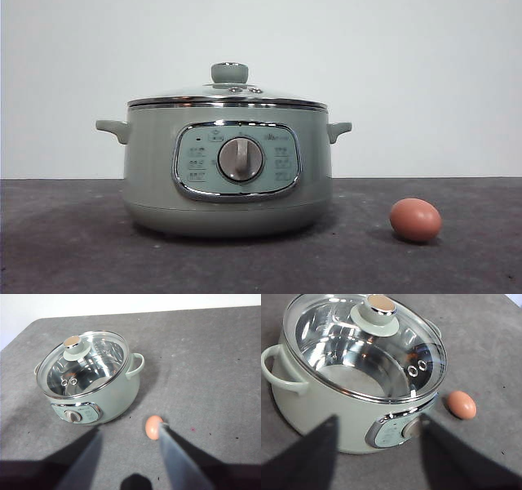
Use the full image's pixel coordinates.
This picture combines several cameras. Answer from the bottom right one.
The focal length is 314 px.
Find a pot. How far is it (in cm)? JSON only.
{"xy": [338, 408], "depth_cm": 37.0}
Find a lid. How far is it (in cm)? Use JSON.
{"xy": [362, 342], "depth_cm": 54.1}
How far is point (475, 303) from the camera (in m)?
0.958
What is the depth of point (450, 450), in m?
0.096
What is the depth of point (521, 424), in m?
0.626
